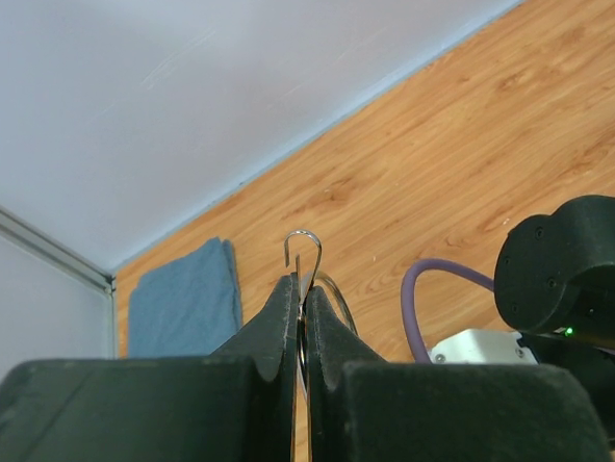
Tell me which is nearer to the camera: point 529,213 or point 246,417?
point 246,417

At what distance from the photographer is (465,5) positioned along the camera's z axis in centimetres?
70.9

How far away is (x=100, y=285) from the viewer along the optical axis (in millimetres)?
780

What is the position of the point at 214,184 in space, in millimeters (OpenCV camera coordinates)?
(-175, -87, 767)

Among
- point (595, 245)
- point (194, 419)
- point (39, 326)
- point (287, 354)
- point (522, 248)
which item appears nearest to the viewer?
point (194, 419)

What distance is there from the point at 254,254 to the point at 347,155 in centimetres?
22.3

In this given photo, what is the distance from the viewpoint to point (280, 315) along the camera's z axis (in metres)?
0.105

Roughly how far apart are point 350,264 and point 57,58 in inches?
19.27

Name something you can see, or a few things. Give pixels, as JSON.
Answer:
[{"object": "keyring", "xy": [305, 258]}]

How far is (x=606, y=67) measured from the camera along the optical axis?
0.552 metres

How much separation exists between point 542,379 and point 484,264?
47.3 cm

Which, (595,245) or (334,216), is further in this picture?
(334,216)

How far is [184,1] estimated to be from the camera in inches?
22.21

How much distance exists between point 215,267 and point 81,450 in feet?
1.982

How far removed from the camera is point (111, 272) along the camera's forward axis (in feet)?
2.607

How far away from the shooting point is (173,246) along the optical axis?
74.9cm

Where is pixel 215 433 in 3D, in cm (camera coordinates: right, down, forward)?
(-0.7, 1.6, 3.1)

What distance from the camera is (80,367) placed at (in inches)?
1.31
